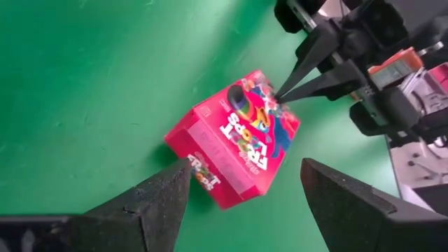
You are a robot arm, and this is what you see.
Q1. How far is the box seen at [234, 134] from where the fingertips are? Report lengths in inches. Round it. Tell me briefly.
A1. Estimated at 2 in.

